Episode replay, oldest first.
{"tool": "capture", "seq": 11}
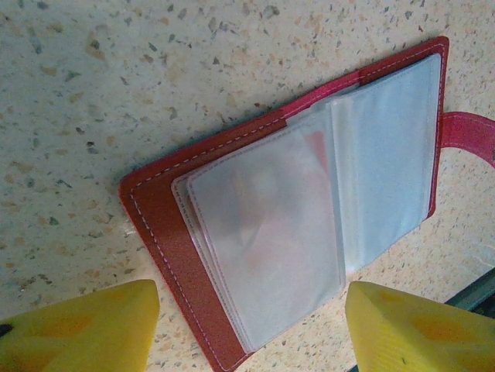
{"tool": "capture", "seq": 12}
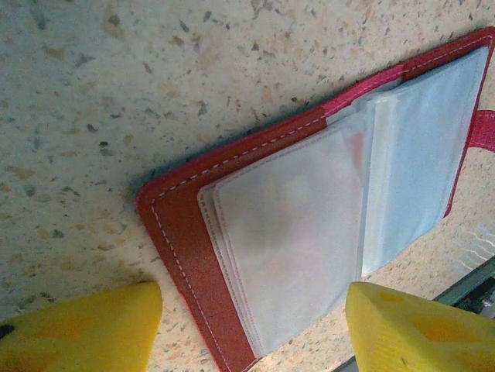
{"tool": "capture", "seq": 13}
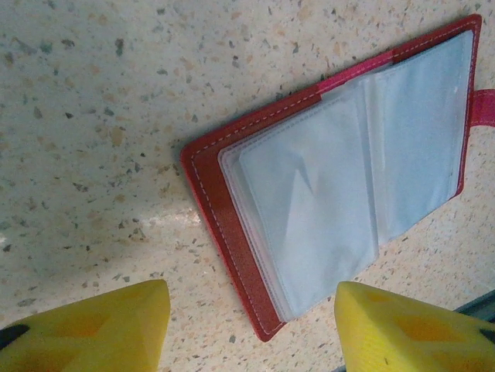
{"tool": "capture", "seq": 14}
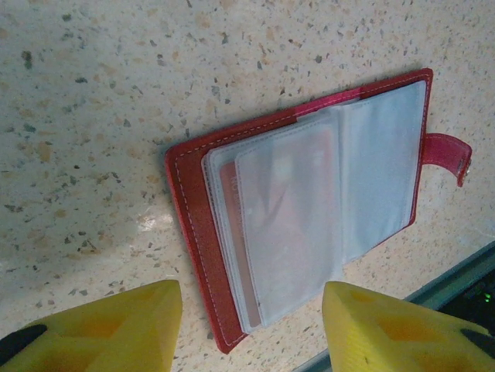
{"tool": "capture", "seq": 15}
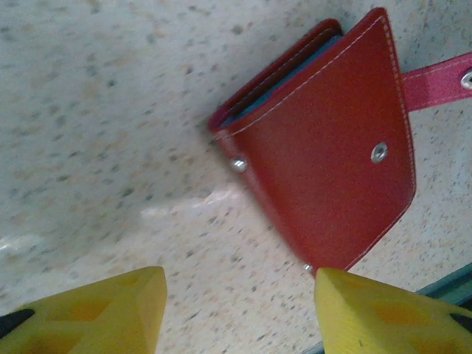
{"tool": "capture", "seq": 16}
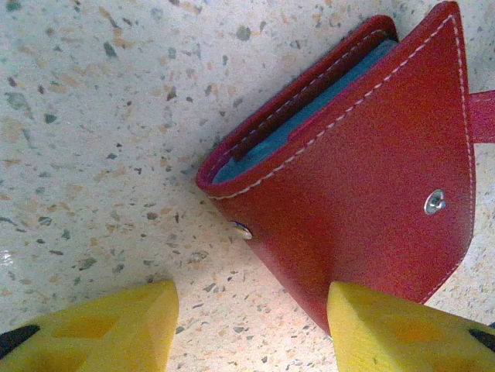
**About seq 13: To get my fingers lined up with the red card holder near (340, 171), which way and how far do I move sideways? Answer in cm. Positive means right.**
3.7

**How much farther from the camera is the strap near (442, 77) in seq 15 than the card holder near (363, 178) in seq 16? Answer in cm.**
4.4

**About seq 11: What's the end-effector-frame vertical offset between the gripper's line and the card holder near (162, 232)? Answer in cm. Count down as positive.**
-1.7

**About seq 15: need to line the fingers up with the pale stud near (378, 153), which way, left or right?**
right

